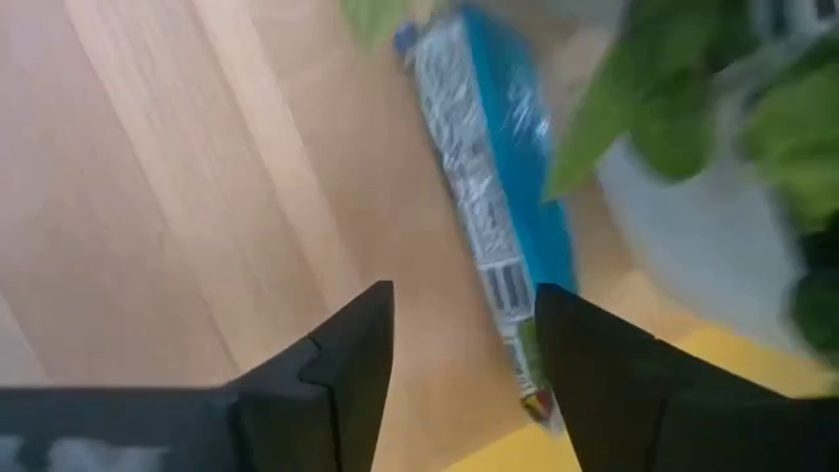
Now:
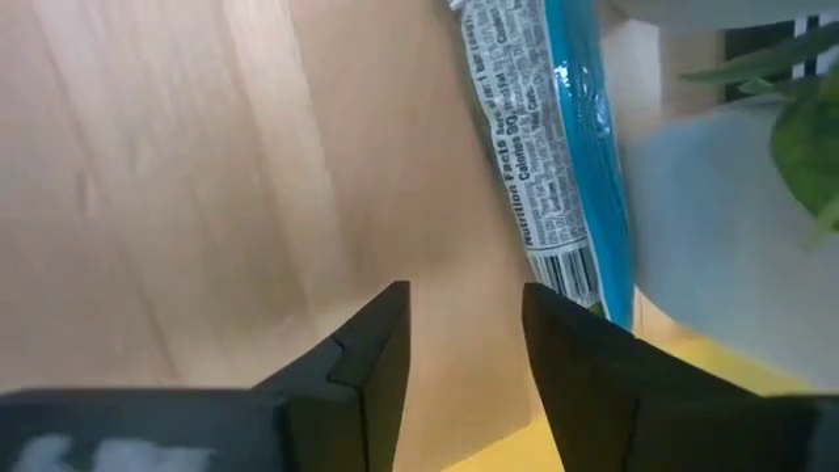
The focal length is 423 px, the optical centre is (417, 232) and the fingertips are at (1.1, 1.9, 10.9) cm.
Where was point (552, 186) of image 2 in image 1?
[491, 205]
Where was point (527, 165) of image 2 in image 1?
[471, 188]
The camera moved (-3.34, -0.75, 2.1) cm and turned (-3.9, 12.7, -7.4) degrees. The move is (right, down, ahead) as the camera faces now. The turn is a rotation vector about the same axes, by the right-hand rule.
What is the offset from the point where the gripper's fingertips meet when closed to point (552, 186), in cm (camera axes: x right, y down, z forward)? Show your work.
Match in image 1: (491, 205)
Lens distortion: small
With the camera's turn undone = (491, 205) rotated by (3.9, -12.7, 7.4) degrees = (402, 180)
Disparity in x = 402 - 552 = -150 px
Pixels from centre = 402 - 417 = -15 px
Depth = (focal length * move right - pixels from centre * move ahead) / disparity = (423 * (-3.34) - (-15) * 2.1) / (-150) = (-1412.82 - (-31.5)) / (-150) = -1381.32 / (-150) = 9.2 cm
Right of the camera = (x - centre x) * depth / focal length = (552 - 417) * 9.2 / 423 = 2.9 cm
Down from the camera = (y - centre y) * depth / focal length = (186 - 232) * 9.2 / 423 = -1.0 cm
From the fingertips = (right, down, depth) - fingertips = (2.9, -1.0, 9.2) - (1.1, 1.9, 10.9) = (1.8, -2.9, -1.7) cm
Between the fingers? no
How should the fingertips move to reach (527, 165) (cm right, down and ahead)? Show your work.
Match in image 1: (471, 188)
Lens distortion: small
With the camera's turn undone = (471, 188) rotated by (3.9, -12.7, 7.4) degrees = (384, 160)
Disparity in x = 384 - 527 = -143 px
Pixels from centre = 384 - 417 = -33 px
Depth = (focal length * move right - pixels from centre * move ahead) / disparity = (423 * (-3.34) - (-33) * 2.1) / (-143) = (-1412.82 - (-69.3)) / (-143) = -1343.52 / (-143) = 9.4 cm
Right of the camera = (x - centre x) * depth / focal length = (527 - 417) * 9.4 / 423 = 2.4 cm
Down from the camera = (y - centre y) * depth / focal length = (165 - 232) * 9.4 / 423 = -1.5 cm
From the fingertips = (right, down, depth) - fingertips = (2.4, -1.5, 9.4) - (1.1, 1.9, 10.9) = (1.3, -3.4, -1.5) cm
Between the fingers? no
